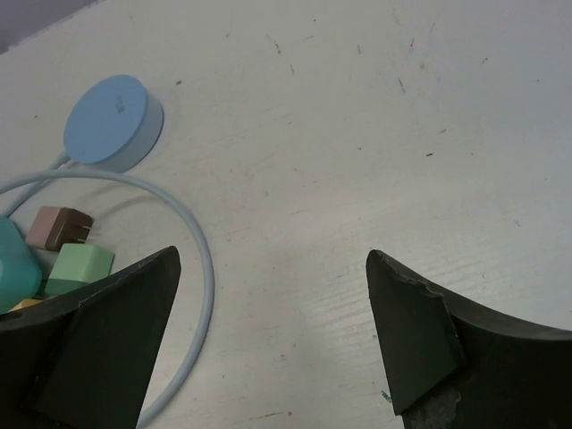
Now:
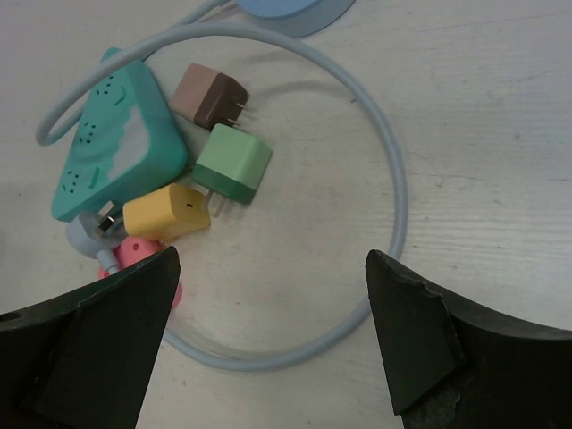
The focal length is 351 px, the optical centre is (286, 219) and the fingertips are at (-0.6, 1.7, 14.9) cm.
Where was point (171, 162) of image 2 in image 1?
[25, 283]
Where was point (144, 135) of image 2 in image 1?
out of view
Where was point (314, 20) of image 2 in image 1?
[131, 157]
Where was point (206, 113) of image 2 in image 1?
[54, 238]
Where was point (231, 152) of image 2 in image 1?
[76, 261]
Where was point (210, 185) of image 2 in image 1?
[59, 292]
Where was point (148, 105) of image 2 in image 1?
[6, 246]
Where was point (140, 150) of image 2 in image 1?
out of view
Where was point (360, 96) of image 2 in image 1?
[167, 199]
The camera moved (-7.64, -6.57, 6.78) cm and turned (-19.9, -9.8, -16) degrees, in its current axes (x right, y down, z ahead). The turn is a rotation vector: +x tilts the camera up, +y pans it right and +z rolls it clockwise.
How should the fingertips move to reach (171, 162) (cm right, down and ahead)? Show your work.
In image 1: (25, 283)
Lens distortion: small
With the camera's turn undone = (25, 283) rotated by (19.9, 9.8, 16) degrees = (112, 99)
Shift in y = 99 - 162 = -63 px
Pixels from centre = 99 - 219 = -120 px
Depth = (focal length × move down - pixels from centre × move ahead) / shift = (351 × (-6.57) - (-120) × 6.78) / (-63) = (-2306.07 - (-813.6)) / (-63) = -1492.47 / (-63) = 23.7 cm
Right of the camera = (x - centre x) × depth / focal length = (171 - 286) × 23.7 / 351 = -7.8 cm
Down from the camera = (y - centre y) × depth / focal length = (162 - 219) × 23.7 / 351 = -3.8 cm
Offset = (right, down, depth) - fingertips = (-7.8, -3.8, 23.7) - (-0.6, 1.7, 14.9) = (-7.2, -5.5, 8.8) cm
Would the fingertips close on that exact spot? no
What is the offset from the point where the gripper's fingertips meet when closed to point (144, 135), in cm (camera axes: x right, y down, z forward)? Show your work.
In image 1: out of view, so can't triangulate
Depth ≈ 23.5 cm
Right of the camera = (x - centre x) × depth / focal length = (144 - 286) × 23.5 / 351 = -9.5 cm
Down from the camera = (y - centre y) × depth / focal length = (135 - 219) × 23.5 / 351 = -5.6 cm
Offset = (right, down, depth) - fingertips = (-9.5, -5.6, 23.5) - (-0.6, 1.7, 14.9) = (-8.9, -7.3, 8.6) cm
Would the fingertips close on that exact spot? no
